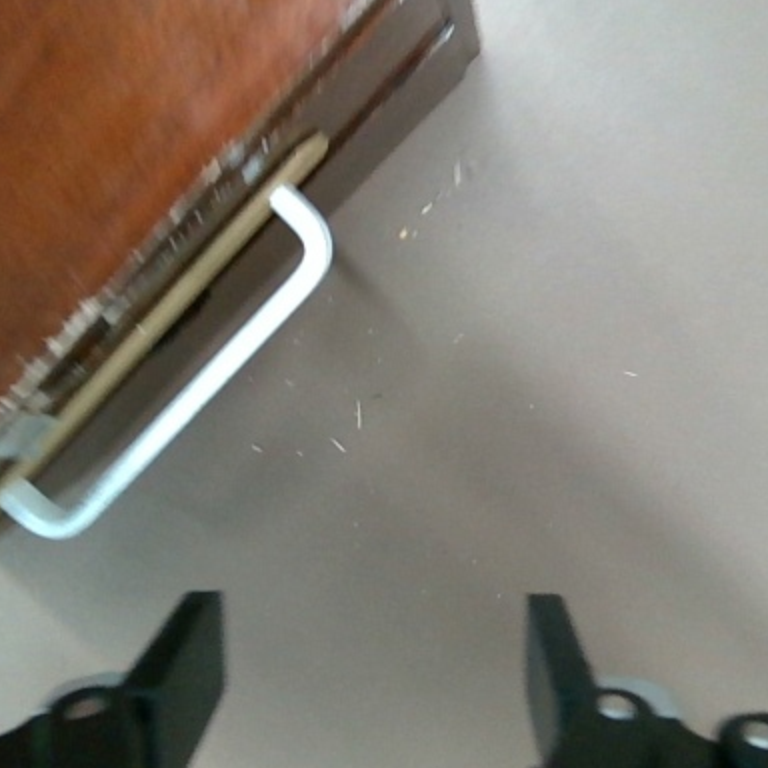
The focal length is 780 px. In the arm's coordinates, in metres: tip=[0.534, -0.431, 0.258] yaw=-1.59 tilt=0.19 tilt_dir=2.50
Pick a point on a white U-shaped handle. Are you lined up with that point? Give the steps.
White U-shaped handle: at (187, 407)
Where the gripper would land: (458, 339)
Gap right in the picture ≈ -0.085 m
Gap up in the picture ≈ 0.013 m (measured parallel to the ground, though from here the point appears below the landing spot)
Picture right, in the arm's axes = (cos(yaw), sin(yaw)) = (cos(-1.59), sin(-1.59)) = (-0.019, -1.000)
Picture up, in the arm's axes = (-sin(yaw), cos(yaw)) = (1.000, -0.019)
Move = gap right × picture right + gap up × picture up = -0.085 × (-0.019, -1.000) + 0.013 × (1.000, -0.019) = (0.015, 0.085) m
Target = tip + move = (0.534, -0.431) + (0.015, 0.085) = (0.549, -0.346) m
Length of the move = √(0.015² + 0.085²) = 0.086 m
Lined up (within 0.02 m)? 0.086 ≥ 0.02, so no
